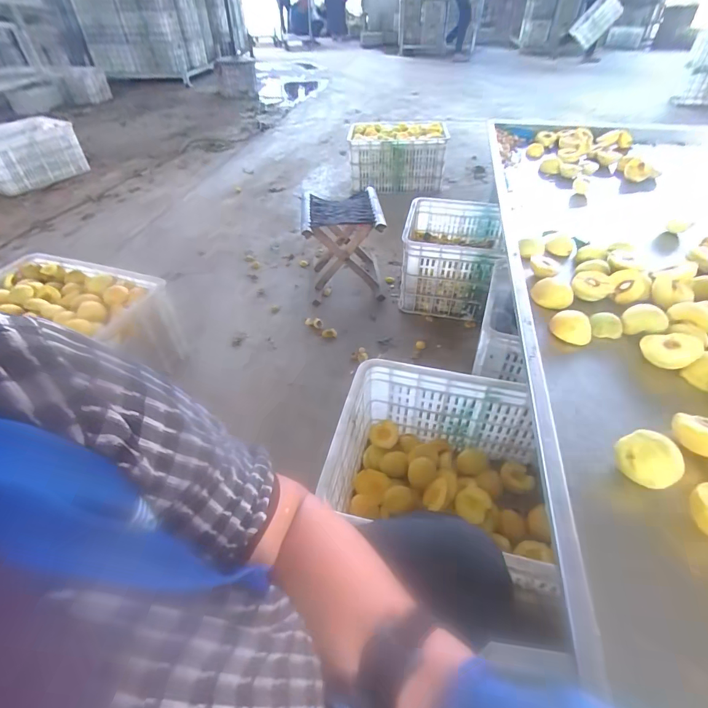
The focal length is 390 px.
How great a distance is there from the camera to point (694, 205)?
139.8cm

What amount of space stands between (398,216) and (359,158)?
85.9cm

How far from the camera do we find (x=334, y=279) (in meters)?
1.532

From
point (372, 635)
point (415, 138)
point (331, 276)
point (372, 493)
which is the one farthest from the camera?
point (415, 138)

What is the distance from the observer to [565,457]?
0.546 metres

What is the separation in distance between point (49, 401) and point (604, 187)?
1521 mm

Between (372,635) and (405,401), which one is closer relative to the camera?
(372,635)

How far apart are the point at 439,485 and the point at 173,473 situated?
27.57 inches

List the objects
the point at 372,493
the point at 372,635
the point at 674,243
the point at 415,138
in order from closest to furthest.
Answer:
the point at 372,635 < the point at 372,493 < the point at 674,243 < the point at 415,138

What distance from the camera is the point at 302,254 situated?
1.787 metres

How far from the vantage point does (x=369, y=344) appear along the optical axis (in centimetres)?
133.3

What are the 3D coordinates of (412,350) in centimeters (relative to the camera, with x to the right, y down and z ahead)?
(19.8, -1.4, 132.7)

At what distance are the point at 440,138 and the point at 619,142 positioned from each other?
2.971ft

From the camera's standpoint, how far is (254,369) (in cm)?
127.2

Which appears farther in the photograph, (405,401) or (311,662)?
(405,401)

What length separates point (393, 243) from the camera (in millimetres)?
1698

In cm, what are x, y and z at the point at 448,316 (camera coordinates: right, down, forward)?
(34.4, -13.5, 141.1)

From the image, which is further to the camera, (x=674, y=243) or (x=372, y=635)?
(x=674, y=243)

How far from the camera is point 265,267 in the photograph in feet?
5.542

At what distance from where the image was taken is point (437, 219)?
1.515 meters

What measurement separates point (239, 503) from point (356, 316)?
3.994ft

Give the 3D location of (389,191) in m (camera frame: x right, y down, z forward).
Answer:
(0.212, -0.959, 2.298)

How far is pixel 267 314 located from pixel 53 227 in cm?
156.0
